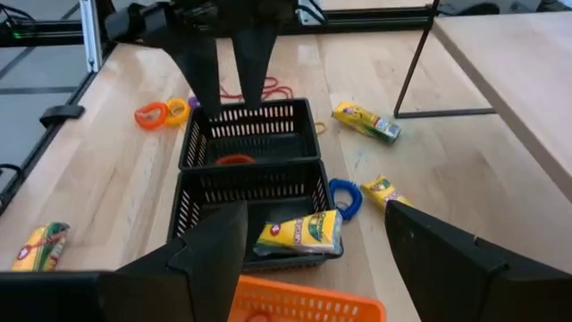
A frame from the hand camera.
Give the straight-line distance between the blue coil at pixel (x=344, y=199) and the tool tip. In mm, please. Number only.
245
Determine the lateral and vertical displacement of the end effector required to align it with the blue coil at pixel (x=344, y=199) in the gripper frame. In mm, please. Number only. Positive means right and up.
57, -107
